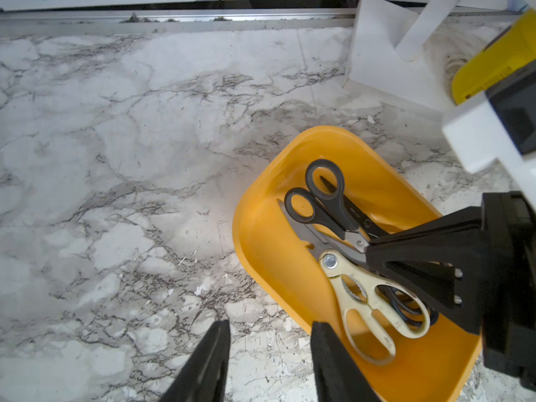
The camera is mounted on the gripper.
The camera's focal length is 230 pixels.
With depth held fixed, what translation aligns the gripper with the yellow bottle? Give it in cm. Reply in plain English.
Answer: Shift 26.5 centimetres to the right and 12.7 centimetres up.
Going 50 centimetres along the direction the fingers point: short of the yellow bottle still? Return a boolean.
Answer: false
